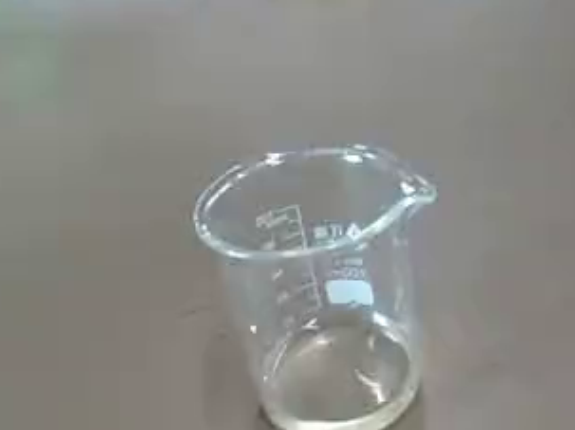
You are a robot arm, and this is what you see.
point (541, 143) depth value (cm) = 34.3
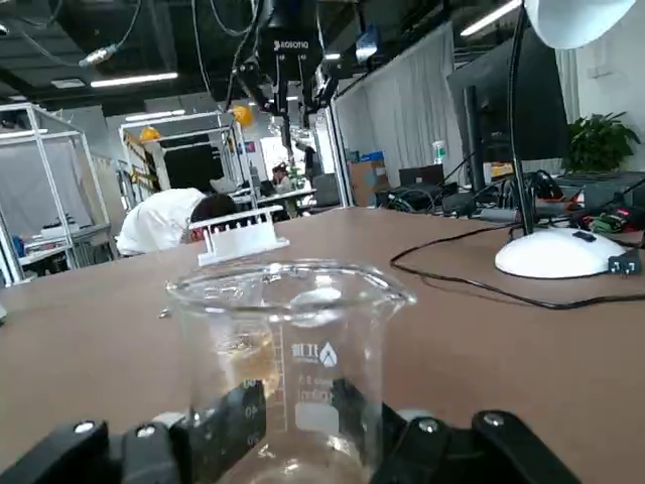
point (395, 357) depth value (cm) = 33.2
